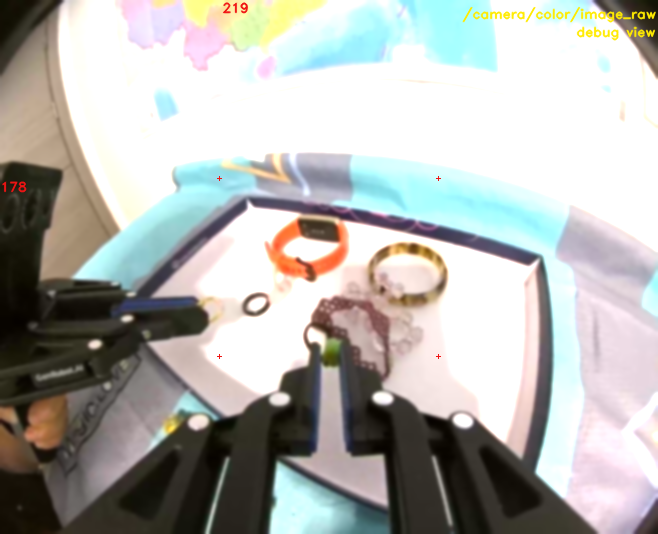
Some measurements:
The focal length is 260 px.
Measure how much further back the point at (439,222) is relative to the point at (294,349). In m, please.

0.106 metres

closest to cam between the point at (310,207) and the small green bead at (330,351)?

the small green bead at (330,351)

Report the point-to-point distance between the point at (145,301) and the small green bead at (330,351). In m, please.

0.111 metres

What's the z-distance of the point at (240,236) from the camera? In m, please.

0.267 metres

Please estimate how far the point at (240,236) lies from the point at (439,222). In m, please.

0.216 metres

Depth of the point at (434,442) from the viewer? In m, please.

0.060 metres

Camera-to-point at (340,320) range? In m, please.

0.164 metres

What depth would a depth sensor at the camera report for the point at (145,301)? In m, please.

0.124 metres

